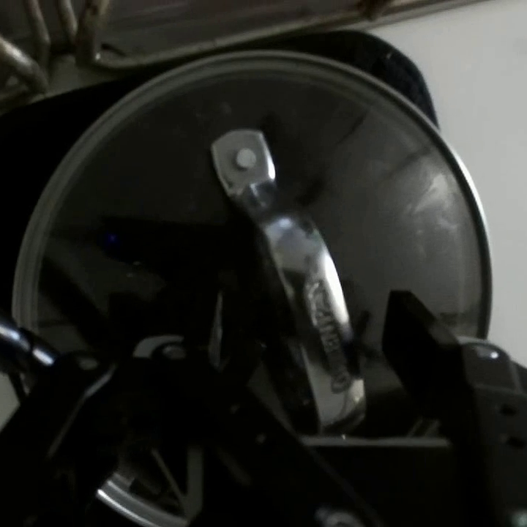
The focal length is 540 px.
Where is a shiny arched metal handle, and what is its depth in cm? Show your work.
Pixel: (301, 266)
Opposite edges: (240, 130), (356, 423)
Apparent size = sqrt((356 - 240)^2 + (423 - 130)^2) = 315 px
Physical size ≈ 9.4 cm
Depth = focal length * physical size / apparent size = 540 * 9.4 / 315 = 16.1 cm
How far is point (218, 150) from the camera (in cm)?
16.6
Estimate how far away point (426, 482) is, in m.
0.09
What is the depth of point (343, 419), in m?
0.15
